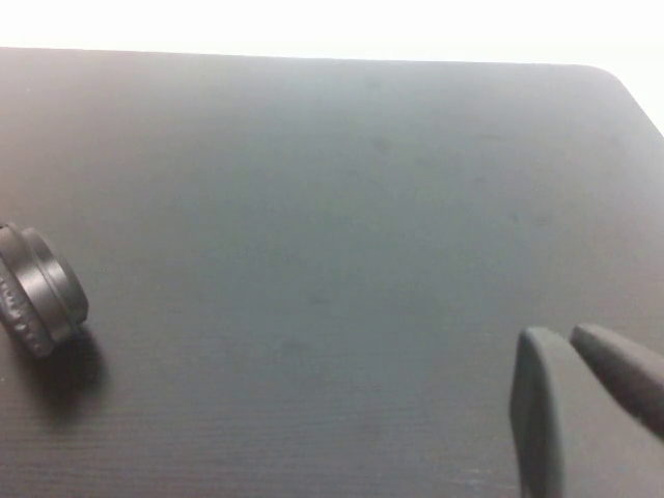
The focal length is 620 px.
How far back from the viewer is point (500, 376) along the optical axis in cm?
28.4

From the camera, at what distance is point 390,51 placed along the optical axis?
0.556 meters

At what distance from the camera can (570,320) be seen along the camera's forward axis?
314mm

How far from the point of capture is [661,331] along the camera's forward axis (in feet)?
1.025

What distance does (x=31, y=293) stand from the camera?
25.8 centimetres
